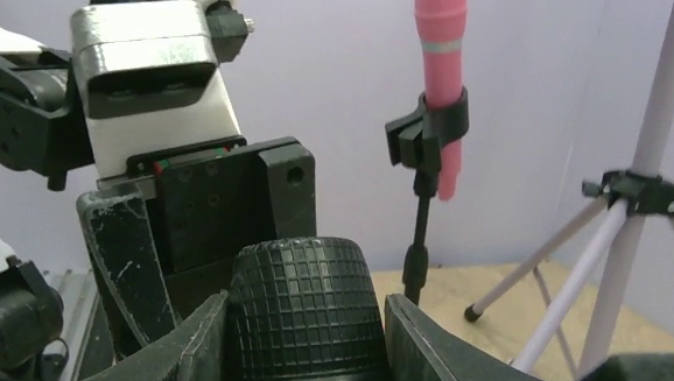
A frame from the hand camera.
Give the 3D distance separating the black microphone located at (303, 316) and the pink microphone located at (440, 23). I need it in cm. Answer in a sentence. -> The pink microphone located at (440, 23) lies at a distance from the black microphone located at (303, 316) of about 36.0 centimeters.
So how far away from us is point (548, 189) in this picture, in cm? Answer in a sentence. -> The range from the camera to point (548, 189) is 87.7 centimeters.
what depth is point (116, 220) at
I need it in cm. Answer in a sentence. -> In this image, the depth of point (116, 220) is roughly 17.2 centimeters.
